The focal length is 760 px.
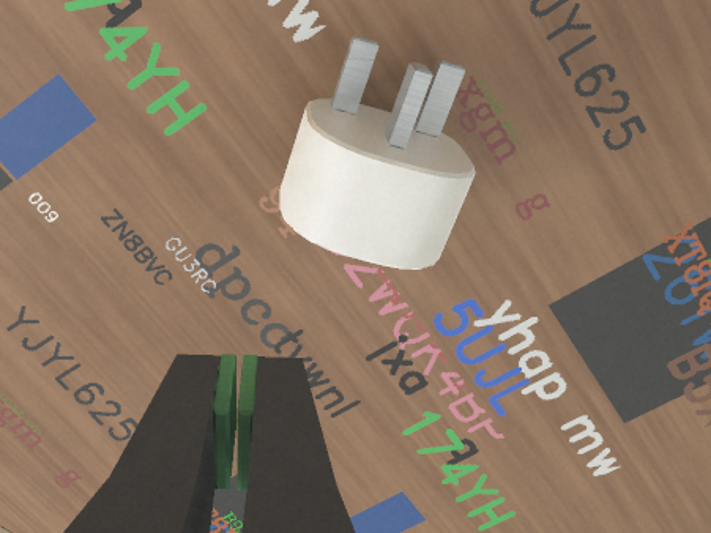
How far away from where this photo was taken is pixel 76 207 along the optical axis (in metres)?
0.210

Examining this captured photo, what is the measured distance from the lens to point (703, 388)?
259 millimetres

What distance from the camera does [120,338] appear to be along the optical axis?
0.758 ft

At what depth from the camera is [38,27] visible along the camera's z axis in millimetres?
186

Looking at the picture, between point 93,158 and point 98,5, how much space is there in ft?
0.137

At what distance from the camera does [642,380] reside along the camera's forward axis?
25.6 cm

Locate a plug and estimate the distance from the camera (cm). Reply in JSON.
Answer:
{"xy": [375, 167], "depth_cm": 16.7}

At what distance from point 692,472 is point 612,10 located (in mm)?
158

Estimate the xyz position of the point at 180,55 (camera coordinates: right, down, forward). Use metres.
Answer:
(-0.046, -0.055, 0.194)

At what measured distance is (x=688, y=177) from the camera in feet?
0.737

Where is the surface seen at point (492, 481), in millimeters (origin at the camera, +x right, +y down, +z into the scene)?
(45, 72, 270)

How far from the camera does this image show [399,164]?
16.7cm

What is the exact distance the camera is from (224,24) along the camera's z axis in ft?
0.628
